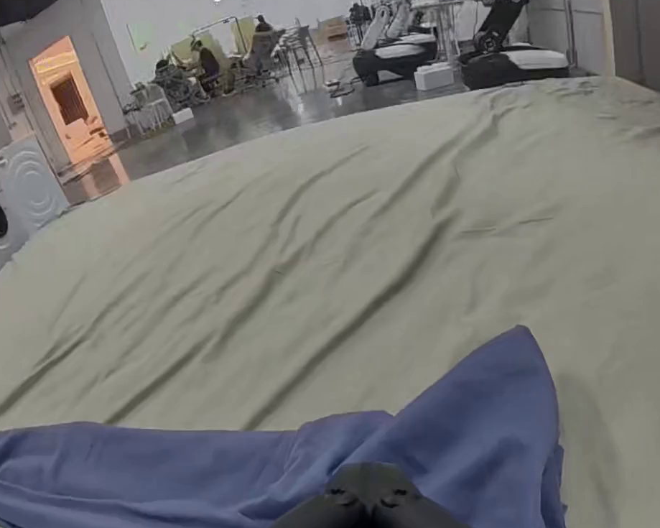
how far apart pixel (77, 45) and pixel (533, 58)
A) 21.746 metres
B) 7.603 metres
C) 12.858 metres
B
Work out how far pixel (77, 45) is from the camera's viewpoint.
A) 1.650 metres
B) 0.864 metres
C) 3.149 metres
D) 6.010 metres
D
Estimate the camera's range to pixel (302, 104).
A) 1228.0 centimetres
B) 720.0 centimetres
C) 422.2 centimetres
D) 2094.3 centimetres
C
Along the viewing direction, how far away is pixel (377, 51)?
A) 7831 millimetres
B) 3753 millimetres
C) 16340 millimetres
B
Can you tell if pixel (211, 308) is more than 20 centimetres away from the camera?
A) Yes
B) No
A
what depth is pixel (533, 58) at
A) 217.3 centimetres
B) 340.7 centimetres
A
